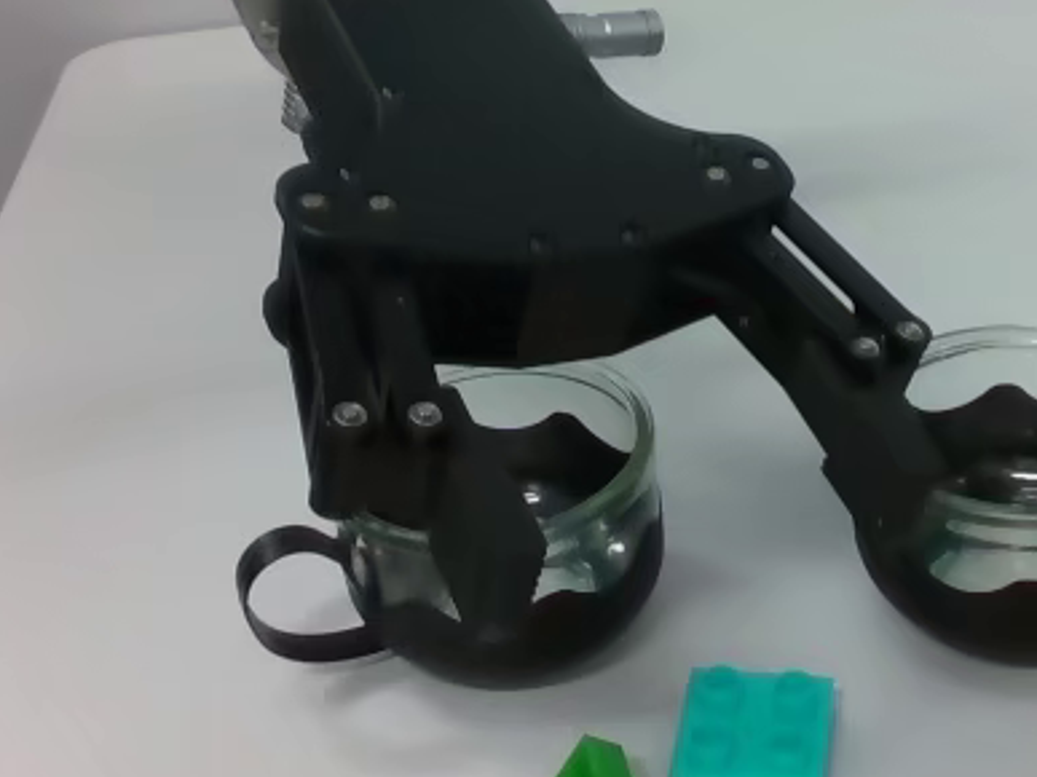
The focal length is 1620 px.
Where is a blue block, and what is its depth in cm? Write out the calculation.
Position in the image: (754, 727)
Endpoints: (680, 733), (829, 746)
Size in pixels = sqrt((829 - 680)**2 + (746 - 733)**2) = 150 px
Physical size ~ 3.1 cm
Depth = focal length * physical size / size in pixels = 1620 * 3.1 / 150 = 33.5 cm
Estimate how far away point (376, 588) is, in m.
0.36
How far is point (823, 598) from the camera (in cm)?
38.7
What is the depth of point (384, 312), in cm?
25.6
